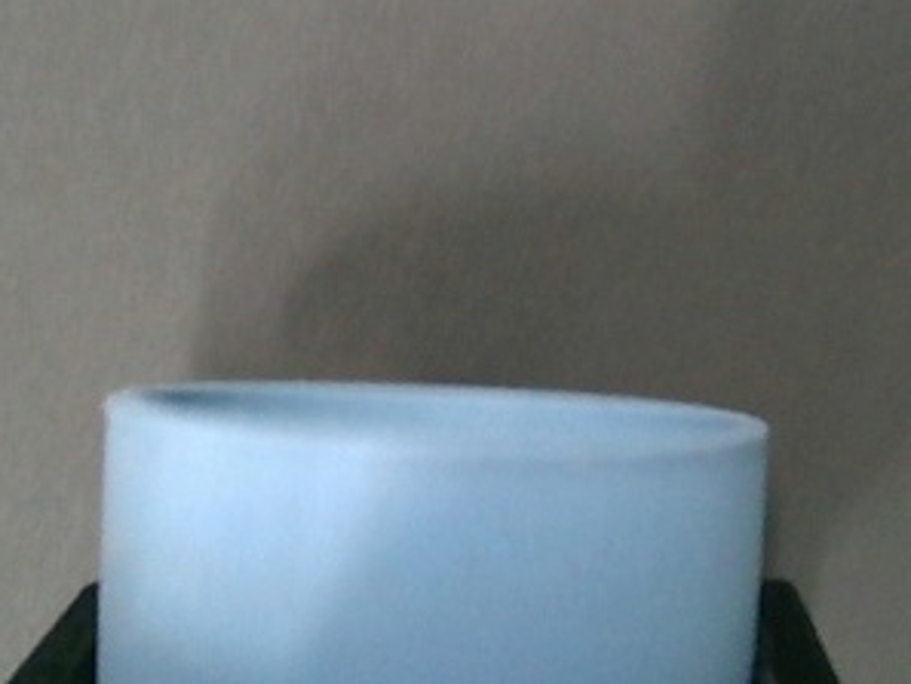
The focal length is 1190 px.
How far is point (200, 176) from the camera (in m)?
0.181
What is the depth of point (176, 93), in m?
0.180
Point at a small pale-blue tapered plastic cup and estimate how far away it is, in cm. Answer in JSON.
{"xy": [427, 648], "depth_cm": 10.8}
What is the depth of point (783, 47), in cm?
17.9
